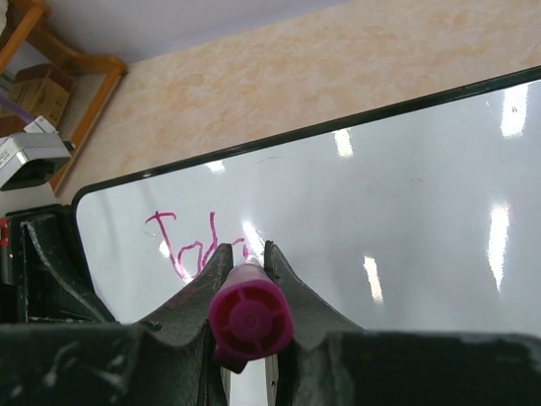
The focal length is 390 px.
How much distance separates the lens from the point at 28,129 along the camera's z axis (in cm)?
29.6

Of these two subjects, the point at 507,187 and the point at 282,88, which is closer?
the point at 507,187

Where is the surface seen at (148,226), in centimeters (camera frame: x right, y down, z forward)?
(-8.2, 1.5, 25.7)

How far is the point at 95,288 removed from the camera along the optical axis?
11.24 inches

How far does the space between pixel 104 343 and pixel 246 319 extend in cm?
3.8

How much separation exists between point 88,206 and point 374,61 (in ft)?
1.169

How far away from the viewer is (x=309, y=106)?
470 millimetres

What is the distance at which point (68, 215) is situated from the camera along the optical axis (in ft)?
0.935

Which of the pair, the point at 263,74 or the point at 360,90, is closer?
the point at 360,90

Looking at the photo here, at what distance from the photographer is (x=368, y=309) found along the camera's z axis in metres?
0.203

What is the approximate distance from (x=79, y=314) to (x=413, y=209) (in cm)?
24.5

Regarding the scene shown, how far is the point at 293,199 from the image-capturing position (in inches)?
8.36

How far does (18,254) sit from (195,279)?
218mm

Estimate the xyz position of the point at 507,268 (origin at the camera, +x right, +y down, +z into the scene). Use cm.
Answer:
(10.7, 3.0, 17.6)

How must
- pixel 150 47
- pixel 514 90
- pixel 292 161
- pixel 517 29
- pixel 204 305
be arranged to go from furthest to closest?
1. pixel 150 47
2. pixel 517 29
3. pixel 292 161
4. pixel 514 90
5. pixel 204 305

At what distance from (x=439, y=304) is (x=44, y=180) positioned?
0.286 metres

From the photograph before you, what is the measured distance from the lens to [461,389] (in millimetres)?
32

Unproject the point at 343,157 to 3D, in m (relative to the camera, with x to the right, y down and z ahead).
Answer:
(0.037, -0.023, 0.198)

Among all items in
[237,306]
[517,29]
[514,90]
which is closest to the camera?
[237,306]

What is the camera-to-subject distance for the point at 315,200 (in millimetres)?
207

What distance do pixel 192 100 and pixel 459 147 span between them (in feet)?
1.525

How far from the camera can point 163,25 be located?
62.8 centimetres
